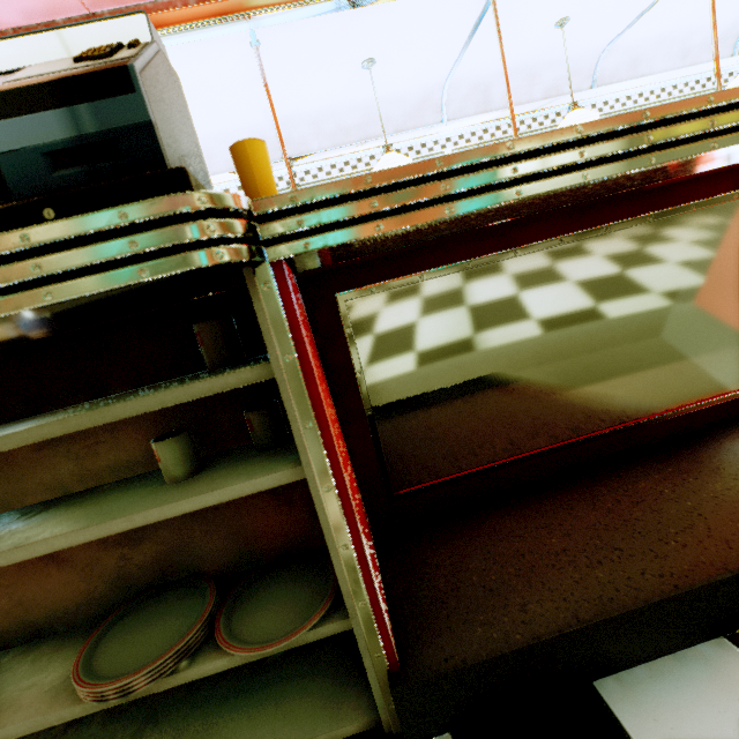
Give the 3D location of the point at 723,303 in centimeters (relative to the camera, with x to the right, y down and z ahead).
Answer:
(116, -22, 121)

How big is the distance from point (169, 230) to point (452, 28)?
4179 mm

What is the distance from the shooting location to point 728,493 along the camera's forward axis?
1073 millimetres

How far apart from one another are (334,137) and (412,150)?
99 cm

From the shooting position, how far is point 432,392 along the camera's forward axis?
115 cm

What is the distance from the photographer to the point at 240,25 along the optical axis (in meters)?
2.61

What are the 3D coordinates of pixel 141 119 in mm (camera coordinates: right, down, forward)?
(-394, -432, 639)

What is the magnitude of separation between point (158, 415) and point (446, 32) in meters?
4.23

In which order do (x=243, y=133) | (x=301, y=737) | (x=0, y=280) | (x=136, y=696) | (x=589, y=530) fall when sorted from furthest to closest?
1. (x=243, y=133)
2. (x=589, y=530)
3. (x=301, y=737)
4. (x=136, y=696)
5. (x=0, y=280)

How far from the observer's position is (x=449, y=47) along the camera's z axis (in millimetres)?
3631

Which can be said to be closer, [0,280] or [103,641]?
[0,280]

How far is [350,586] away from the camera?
76cm

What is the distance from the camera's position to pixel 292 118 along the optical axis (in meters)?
4.13

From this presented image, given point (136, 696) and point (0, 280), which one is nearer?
point (0, 280)

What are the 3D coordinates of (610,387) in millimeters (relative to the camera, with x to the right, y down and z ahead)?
(832, 62, 1277)

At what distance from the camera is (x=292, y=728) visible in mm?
868

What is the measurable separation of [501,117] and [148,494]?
553 cm

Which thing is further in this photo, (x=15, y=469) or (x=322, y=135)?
(x=322, y=135)

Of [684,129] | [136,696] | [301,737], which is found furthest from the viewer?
[301,737]

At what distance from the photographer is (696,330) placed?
48.9 inches

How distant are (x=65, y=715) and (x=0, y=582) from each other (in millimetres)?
411

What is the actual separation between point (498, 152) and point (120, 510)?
1.00 m

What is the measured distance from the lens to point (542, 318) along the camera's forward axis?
1.11 metres
